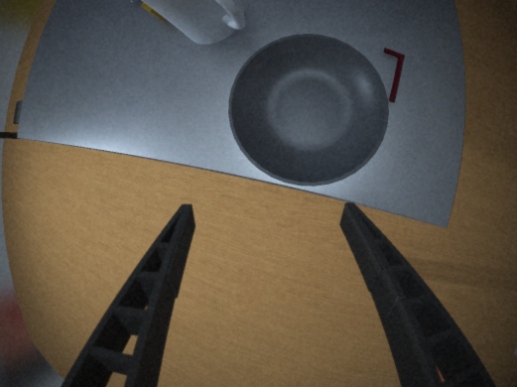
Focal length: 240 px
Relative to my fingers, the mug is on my left.
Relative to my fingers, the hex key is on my right.
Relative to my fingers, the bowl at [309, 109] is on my right.
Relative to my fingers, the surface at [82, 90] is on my left.
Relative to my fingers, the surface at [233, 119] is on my left.
